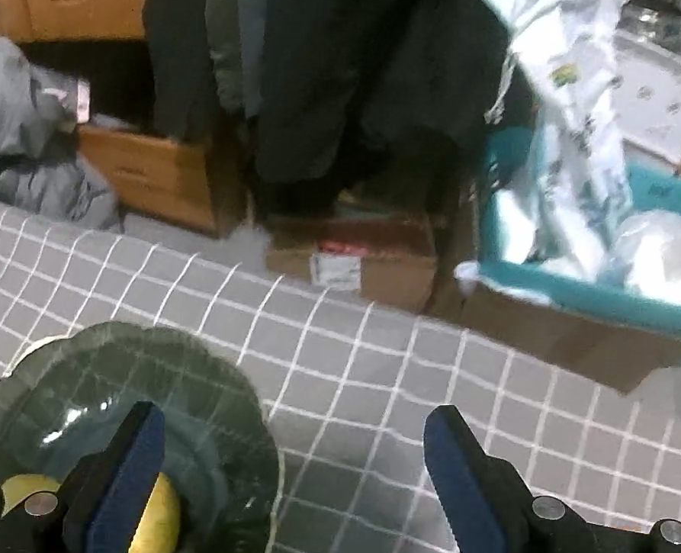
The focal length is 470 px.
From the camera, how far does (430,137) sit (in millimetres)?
586

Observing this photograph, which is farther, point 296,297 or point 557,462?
point 296,297

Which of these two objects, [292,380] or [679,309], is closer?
[292,380]

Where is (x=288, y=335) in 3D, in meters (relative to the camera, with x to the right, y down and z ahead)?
(-0.040, 0.045, 0.360)

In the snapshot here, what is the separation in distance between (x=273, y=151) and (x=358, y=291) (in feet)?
0.900

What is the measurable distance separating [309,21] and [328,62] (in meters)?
0.057

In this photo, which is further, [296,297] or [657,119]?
[657,119]

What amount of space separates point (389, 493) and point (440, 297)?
43.4cm

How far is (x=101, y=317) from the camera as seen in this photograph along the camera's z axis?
14.48 inches

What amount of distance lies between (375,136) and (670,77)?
1.534ft

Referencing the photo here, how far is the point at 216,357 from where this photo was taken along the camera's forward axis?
0.299m

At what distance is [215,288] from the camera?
382 mm

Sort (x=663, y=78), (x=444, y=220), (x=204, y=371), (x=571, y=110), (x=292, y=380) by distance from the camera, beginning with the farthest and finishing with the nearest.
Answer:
(x=444, y=220) > (x=663, y=78) > (x=571, y=110) > (x=292, y=380) > (x=204, y=371)

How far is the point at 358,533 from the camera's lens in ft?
0.843

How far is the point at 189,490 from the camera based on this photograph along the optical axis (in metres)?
0.286

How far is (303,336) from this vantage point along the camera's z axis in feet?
1.176

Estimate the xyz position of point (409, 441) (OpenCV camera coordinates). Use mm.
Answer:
(48, 110, 302)

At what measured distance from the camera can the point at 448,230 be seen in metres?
0.730

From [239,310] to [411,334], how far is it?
0.138 meters

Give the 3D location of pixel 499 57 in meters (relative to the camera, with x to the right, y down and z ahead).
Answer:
(0.185, -0.248, 0.475)

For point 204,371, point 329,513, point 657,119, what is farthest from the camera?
point 657,119

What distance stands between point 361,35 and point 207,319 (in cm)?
34.2

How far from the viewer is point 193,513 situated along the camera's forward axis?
0.900ft
